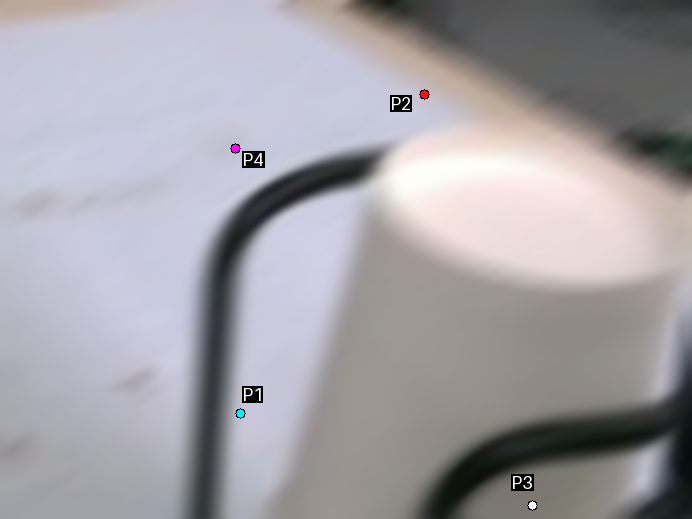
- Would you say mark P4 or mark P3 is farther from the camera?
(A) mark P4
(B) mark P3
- (A) mark P4
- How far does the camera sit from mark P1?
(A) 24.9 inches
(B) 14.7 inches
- (B) 14.7 inches
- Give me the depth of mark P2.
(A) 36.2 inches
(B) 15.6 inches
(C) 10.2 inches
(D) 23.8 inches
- (D) 23.8 inches
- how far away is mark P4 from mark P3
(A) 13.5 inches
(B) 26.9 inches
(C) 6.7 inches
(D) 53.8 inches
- (A) 13.5 inches
